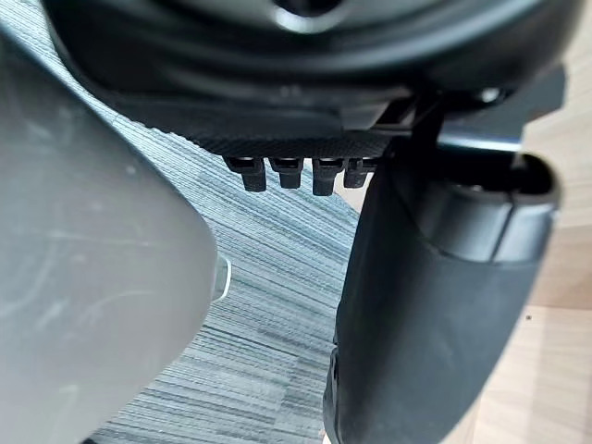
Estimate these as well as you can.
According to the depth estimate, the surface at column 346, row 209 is 680 mm from the camera.
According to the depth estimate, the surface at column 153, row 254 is 78 mm from the camera.
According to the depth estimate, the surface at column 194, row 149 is 540 mm from the camera.
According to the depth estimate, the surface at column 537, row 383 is 564 mm from the camera.
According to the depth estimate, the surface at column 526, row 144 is 312 mm from the camera.
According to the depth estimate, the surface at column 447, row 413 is 64 mm from the camera.
